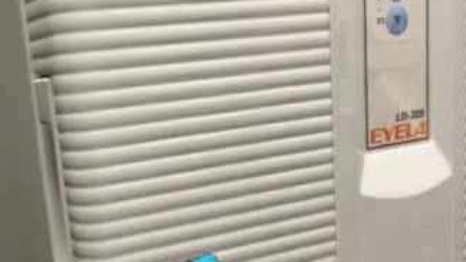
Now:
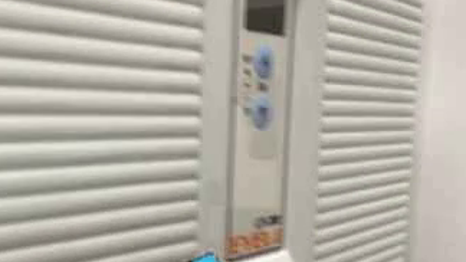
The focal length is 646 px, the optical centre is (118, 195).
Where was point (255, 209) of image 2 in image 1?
[395, 106]
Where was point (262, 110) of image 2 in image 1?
[396, 17]
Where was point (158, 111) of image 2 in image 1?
[292, 29]
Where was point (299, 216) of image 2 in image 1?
[445, 108]
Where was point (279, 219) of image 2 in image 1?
[422, 112]
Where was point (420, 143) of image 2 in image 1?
out of view
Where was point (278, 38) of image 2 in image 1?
out of view
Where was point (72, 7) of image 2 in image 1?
out of view
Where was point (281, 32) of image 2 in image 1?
out of view
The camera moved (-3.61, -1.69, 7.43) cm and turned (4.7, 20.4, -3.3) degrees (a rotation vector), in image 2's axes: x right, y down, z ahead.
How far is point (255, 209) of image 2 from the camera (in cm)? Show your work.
Same point in image 1: (395, 106)
Lens distortion: small
Corrected for the turn = (395, 106) rotated by (-4.7, -20.4, 3.3) degrees = (151, 173)
Parallax in x = 151 - 255 = -104 px
Pixels from centre = 151 - 118 = 33 px
Depth = (focal length * move right - pixels from centre * move ahead) / parallax = (646 * (-3.61) - 33 * 7.43) / (-104) = (-2332.06 - 245.19) / (-104) = -2577.25 / (-104) = 24.8 cm
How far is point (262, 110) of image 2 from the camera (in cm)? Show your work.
Same point in image 1: (396, 17)
Lens distortion: small
Corrected for the turn = (396, 17) rotated by (-4.7, -20.4, 3.3) degrees = (155, 94)
Parallax in x = 155 - 262 = -107 px
Pixels from centre = 155 - 118 = 37 px
Depth = (focal length * move right - pixels from centre * move ahead) / parallax = (646 * (-3.61) - 37 * 7.43) / (-107) = (-2332.06 - 274.91) / (-107) = -2606.97 / (-107) = 24.4 cm
